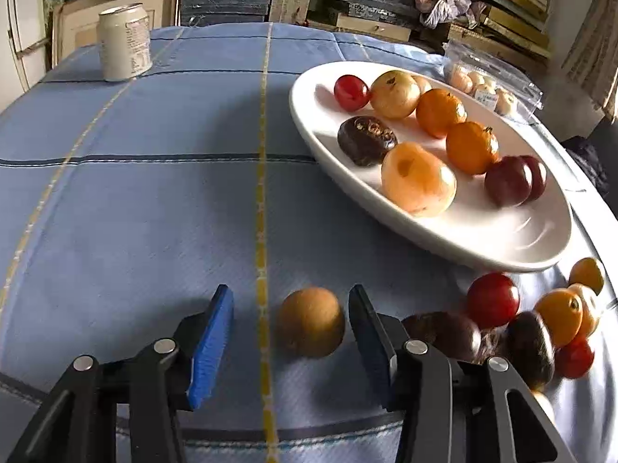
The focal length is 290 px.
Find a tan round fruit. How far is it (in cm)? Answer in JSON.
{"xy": [311, 321], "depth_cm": 10.3}
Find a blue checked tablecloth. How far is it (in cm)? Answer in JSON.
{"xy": [127, 204], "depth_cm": 15.5}
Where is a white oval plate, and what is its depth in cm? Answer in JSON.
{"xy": [501, 246], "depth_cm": 15.8}
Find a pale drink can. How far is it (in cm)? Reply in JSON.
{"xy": [124, 43], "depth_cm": 23.1}
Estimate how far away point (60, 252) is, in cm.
12.6
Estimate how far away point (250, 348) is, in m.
0.115
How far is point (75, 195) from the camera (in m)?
0.153
